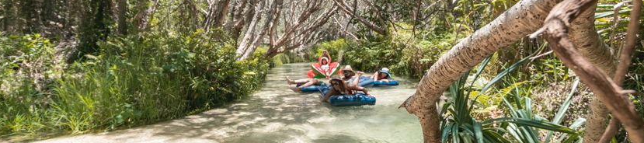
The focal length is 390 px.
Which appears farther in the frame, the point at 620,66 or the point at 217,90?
the point at 217,90

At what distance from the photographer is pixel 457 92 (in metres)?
3.14

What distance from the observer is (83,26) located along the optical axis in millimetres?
6715

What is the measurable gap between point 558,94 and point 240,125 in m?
3.93

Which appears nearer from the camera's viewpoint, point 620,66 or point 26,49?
point 620,66

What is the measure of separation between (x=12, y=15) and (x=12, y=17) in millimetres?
26

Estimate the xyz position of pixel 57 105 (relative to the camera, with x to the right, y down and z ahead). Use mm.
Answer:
(-3448, 440, 5075)

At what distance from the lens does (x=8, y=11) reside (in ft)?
21.0

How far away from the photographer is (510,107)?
309cm

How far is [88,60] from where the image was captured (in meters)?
6.33

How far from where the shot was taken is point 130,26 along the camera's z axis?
6.77 metres

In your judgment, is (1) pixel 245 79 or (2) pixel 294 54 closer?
(1) pixel 245 79

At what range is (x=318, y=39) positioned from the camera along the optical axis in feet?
91.6

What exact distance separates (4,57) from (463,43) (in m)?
6.03

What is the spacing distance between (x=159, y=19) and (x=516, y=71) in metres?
6.91

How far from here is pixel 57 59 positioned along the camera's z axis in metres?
6.05

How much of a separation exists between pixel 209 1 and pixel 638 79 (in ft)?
32.7

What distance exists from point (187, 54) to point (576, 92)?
5272 millimetres

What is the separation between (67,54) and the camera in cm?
645

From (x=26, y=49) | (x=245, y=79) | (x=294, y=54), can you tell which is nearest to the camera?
(x=26, y=49)

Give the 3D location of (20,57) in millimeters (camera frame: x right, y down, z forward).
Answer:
(-4144, -197, 5359)

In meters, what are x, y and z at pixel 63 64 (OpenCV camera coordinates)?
(-3.85, -0.10, 5.81)

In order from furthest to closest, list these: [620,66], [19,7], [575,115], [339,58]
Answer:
1. [339,58]
2. [19,7]
3. [575,115]
4. [620,66]
